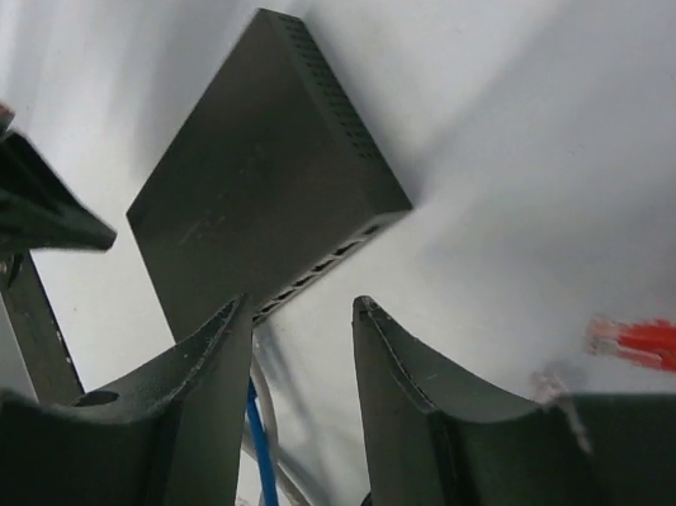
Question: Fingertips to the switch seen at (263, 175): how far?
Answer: Something like 0.085 meters.

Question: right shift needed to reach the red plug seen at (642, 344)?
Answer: yep

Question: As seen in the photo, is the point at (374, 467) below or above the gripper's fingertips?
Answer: The point at (374, 467) appears below the gripper's fingertips in the photo.

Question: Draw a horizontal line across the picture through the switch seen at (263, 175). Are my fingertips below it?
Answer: Yep.

